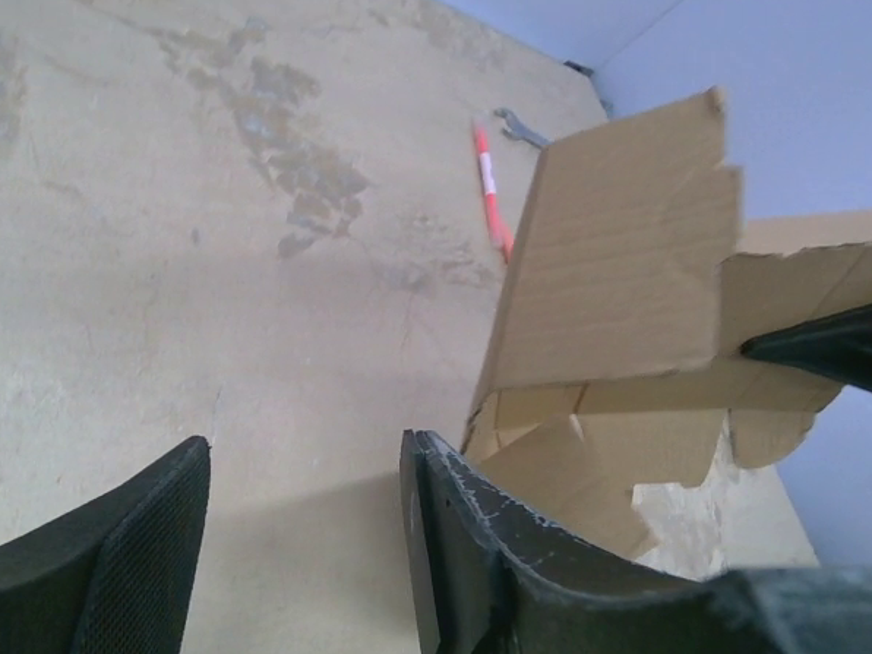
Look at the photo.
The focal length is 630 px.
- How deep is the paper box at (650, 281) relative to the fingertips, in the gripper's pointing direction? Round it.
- 3 centimetres
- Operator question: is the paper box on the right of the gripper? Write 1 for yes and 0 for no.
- 1
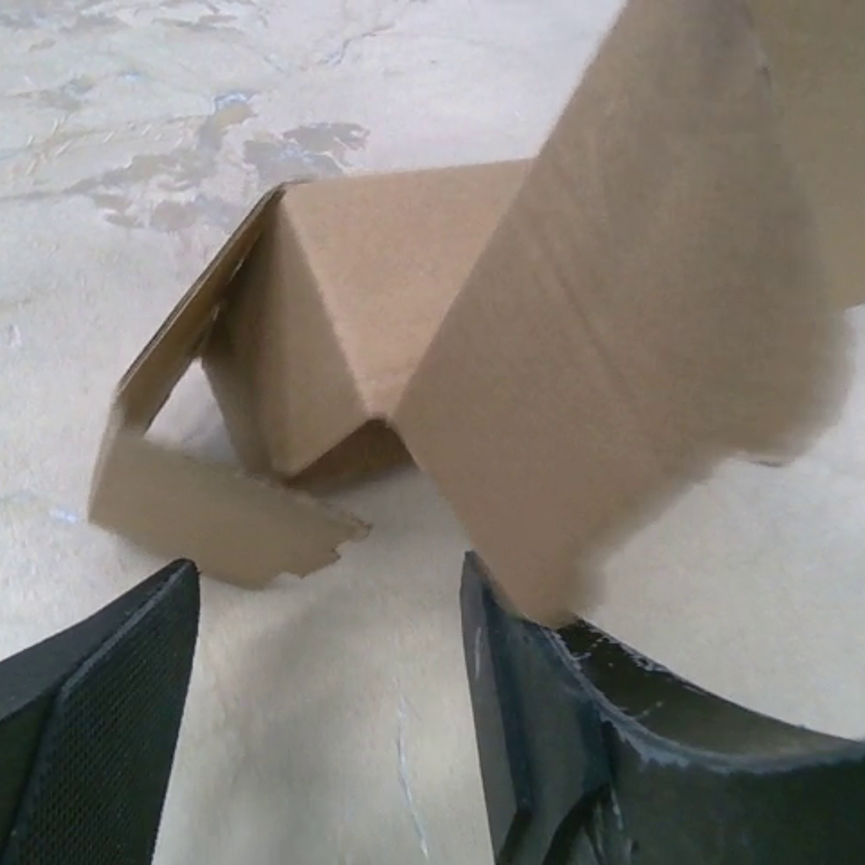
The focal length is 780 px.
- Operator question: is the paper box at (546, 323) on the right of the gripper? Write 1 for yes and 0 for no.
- 1
